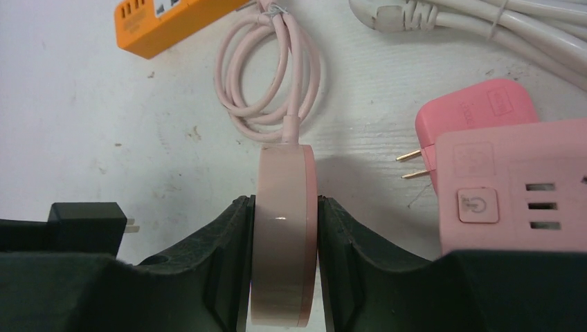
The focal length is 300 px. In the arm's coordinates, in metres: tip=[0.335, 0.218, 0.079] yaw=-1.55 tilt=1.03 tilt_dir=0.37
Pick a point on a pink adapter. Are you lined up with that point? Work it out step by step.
Pink adapter: pixel (512, 169)
Spot straight below the gripper: (285, 202)
Offset right in the image ≈ 0.093 m
Offset up in the image ≈ 0.013 m
Image right, in the arm's axes = (cos(yaw), sin(yaw)) = (cos(-1.55), sin(-1.55)) = (0.021, -1.000)
Image up, in the arm's axes = (-sin(yaw), cos(yaw)) = (1.000, 0.021)
Move = offset right × image right + offset up × image up = 0.093 × (0.021, -1.000) + 0.013 × (1.000, 0.021) = (0.015, -0.093) m
Goal = tip + move = (0.335, 0.218) + (0.015, -0.093) = (0.350, 0.125) m
Length of the move = √(0.015² + (-0.093)²) = 0.094 m
Lined up (within 0.02 m)? 0.094 ≥ 0.02, so no
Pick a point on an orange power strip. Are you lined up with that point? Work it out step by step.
Orange power strip: pixel (154, 22)
Spot straight below the gripper: (285, 202)
Offset right in the image ≈ -0.168 m
Offset up in the image ≈ 0.161 m
Image right, in the arm's axes = (cos(yaw), sin(yaw)) = (cos(-1.55), sin(-1.55)) = (0.021, -1.000)
Image up, in the arm's axes = (-sin(yaw), cos(yaw)) = (1.000, 0.021)
Move = offset right × image right + offset up × image up = -0.168 × (0.021, -1.000) + 0.161 × (1.000, 0.021) = (0.157, 0.171) m
Goal = tip + move = (0.335, 0.218) + (0.157, 0.171) = (0.492, 0.389) m
Length of the move = √(0.157² + 0.171²) = 0.232 m
Lined up (within 0.02 m)? 0.232 ≥ 0.02, so no
